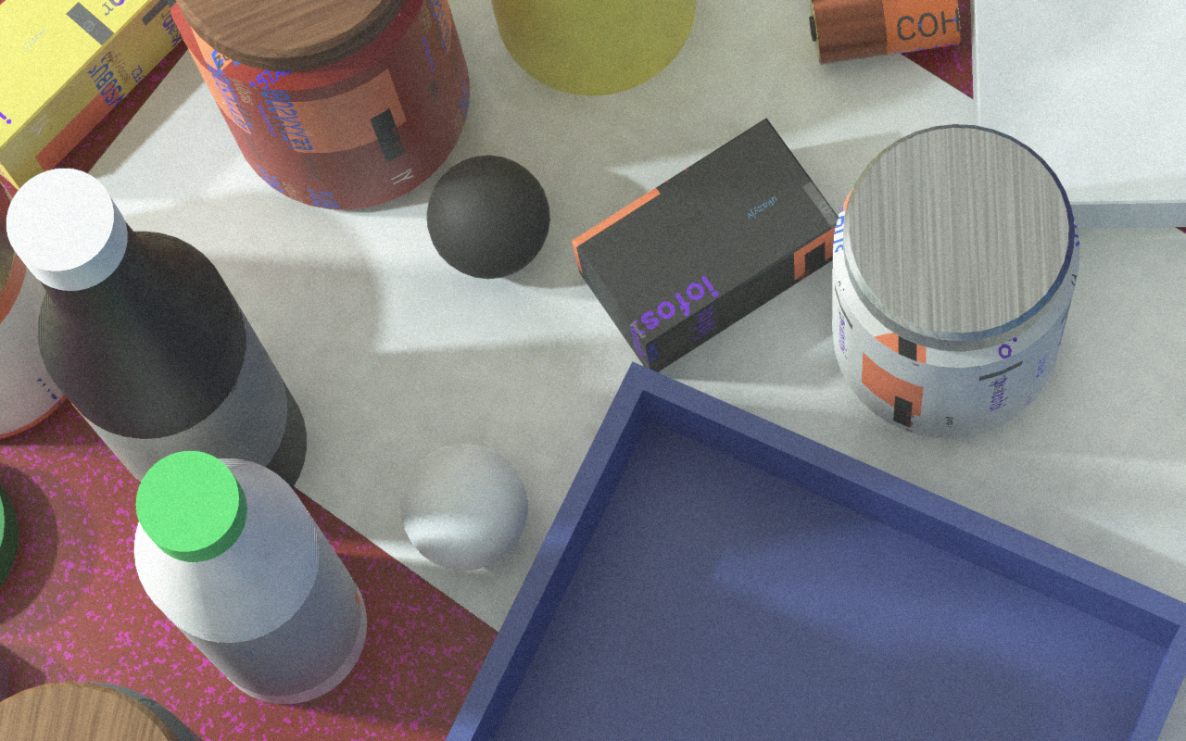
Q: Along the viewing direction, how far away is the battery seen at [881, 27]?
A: 104.1 cm
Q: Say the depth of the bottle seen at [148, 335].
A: 87.2 cm
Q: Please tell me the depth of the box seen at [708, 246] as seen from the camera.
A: 101.0 cm
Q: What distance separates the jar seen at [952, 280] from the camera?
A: 92.4 cm
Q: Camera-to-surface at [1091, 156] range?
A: 101.9 cm
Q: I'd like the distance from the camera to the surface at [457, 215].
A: 101.4 cm
